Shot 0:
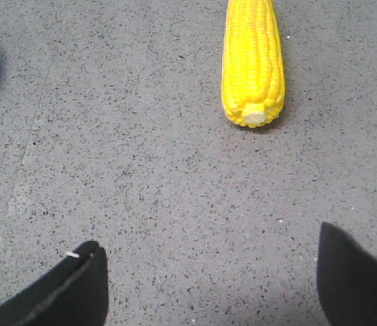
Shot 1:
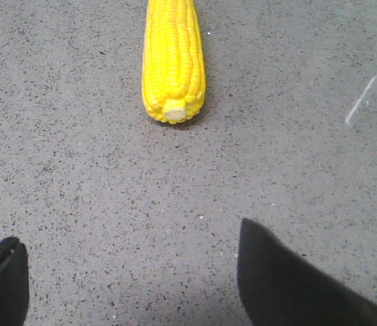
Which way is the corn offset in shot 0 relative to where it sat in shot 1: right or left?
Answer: Right
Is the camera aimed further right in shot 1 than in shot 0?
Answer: Yes
